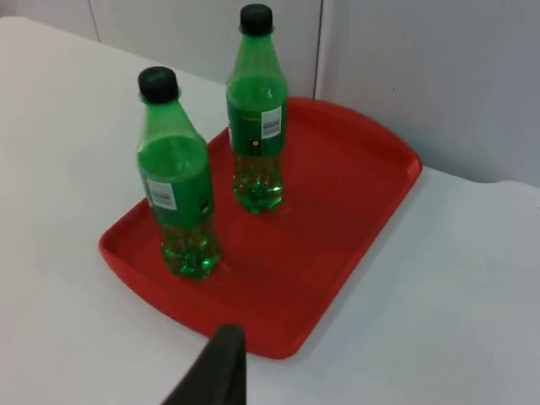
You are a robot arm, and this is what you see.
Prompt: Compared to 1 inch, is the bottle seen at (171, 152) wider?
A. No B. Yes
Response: B

